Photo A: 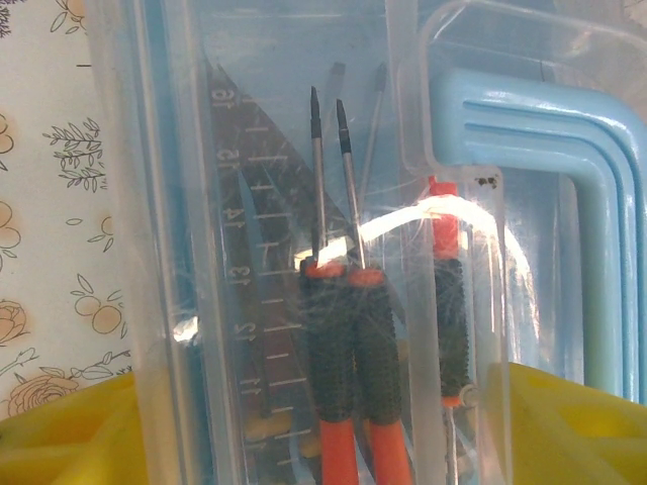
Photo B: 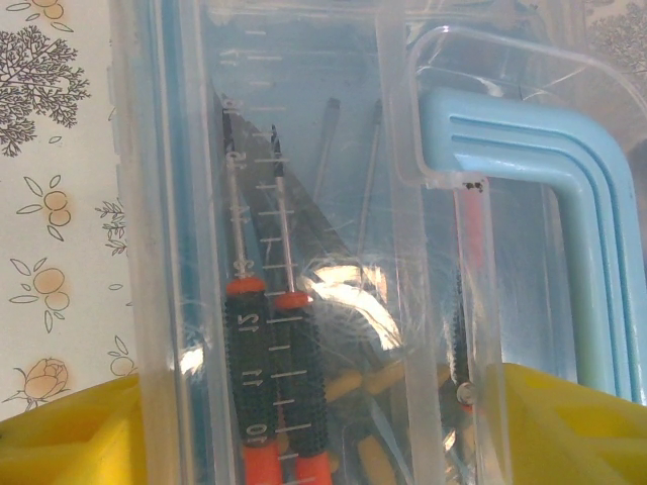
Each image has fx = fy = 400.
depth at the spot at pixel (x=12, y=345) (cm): 17.5
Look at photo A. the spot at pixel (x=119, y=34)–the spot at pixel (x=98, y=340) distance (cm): 13.5
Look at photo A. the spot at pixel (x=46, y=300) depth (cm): 16.7
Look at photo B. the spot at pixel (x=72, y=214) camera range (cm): 18.2
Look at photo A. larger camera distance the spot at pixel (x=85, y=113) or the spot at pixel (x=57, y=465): spot at pixel (x=85, y=113)
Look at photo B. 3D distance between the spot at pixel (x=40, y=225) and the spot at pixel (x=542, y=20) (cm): 30.5
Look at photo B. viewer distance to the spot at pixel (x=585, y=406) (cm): 7.0
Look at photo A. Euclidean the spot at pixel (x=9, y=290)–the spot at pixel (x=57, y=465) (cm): 14.1
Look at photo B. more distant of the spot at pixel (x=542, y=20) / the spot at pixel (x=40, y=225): spot at pixel (x=542, y=20)
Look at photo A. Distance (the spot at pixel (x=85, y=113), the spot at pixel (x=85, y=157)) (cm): 1.9
